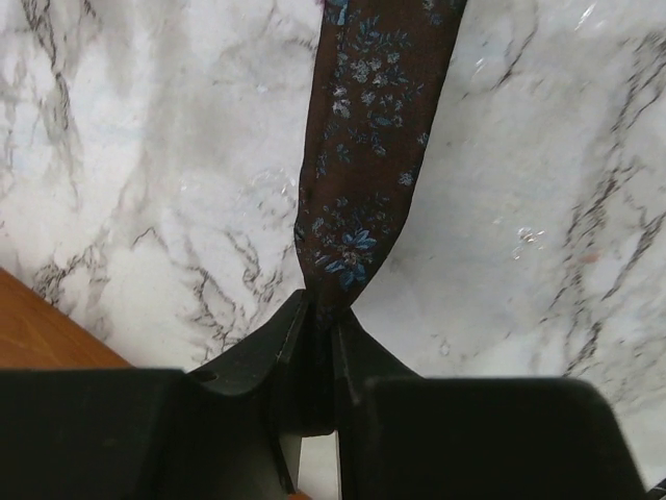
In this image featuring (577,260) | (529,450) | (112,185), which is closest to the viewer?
(529,450)

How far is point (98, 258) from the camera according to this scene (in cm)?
19.0

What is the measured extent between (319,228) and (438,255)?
4.9 cm

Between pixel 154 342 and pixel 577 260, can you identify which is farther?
pixel 154 342

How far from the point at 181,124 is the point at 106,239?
0.069 meters

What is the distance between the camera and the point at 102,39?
0.475 ft

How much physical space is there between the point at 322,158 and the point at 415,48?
0.042 metres

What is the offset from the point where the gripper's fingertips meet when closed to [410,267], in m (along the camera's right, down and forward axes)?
(0.035, -0.014, 0.010)

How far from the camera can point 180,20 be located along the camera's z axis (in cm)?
13.7

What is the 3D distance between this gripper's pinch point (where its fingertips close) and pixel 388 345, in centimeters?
4.5

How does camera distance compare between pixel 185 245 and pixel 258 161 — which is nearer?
pixel 258 161

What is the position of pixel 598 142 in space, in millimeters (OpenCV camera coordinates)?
(83, -35, 127)

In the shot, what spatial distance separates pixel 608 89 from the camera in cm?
12.0

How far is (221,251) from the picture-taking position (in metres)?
0.174

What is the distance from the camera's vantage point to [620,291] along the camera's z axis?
0.478 ft

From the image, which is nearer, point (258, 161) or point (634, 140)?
point (634, 140)

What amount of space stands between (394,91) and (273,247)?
79mm

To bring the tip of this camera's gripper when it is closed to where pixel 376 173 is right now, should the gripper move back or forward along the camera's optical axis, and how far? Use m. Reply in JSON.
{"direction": "back", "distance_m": 0.023}

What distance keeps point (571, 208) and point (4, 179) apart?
0.234 metres

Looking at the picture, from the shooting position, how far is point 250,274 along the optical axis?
176 mm

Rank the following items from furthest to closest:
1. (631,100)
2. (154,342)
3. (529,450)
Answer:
(154,342), (631,100), (529,450)

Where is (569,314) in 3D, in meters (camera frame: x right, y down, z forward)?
(0.089, 0.022, 0.154)

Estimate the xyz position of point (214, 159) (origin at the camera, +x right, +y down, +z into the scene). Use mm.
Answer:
(-46, -36, 156)

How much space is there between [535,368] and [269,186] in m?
0.131

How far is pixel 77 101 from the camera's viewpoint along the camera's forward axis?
15.7 cm

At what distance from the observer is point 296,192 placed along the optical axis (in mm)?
155

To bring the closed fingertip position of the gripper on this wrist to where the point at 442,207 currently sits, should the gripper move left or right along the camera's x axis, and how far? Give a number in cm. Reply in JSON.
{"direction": "right", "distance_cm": 4.5}
